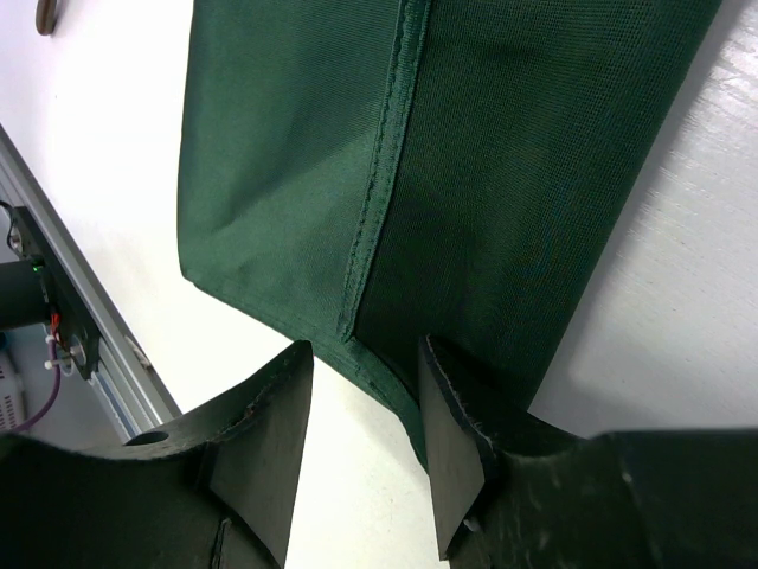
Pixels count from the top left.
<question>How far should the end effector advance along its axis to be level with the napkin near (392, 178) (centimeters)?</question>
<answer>Roughly 3.2 cm ahead of the tips.</answer>
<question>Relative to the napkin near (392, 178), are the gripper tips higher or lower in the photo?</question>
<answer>The gripper tips are lower in the photo.</answer>
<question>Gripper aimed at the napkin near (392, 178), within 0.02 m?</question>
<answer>Nope.</answer>
